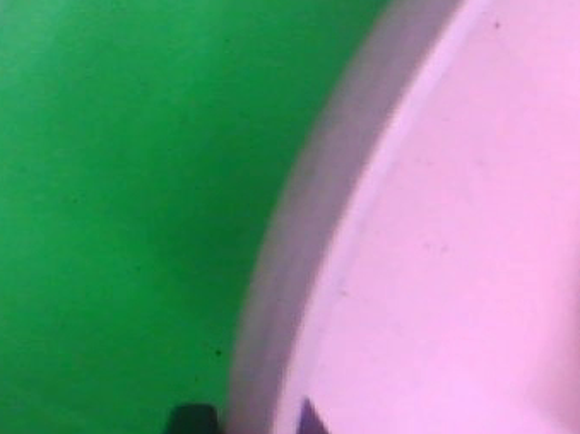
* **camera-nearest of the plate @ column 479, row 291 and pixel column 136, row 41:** The plate @ column 479, row 291.
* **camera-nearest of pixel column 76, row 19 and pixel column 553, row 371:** Pixel column 553, row 371.
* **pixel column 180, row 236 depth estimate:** 22.6 cm.
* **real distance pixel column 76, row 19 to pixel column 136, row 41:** 1.6 cm.
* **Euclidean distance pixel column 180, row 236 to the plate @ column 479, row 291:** 11.4 cm.
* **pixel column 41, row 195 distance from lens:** 20.1 cm.
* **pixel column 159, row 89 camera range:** 21.0 cm.
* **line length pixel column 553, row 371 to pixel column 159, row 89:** 11.7 cm.
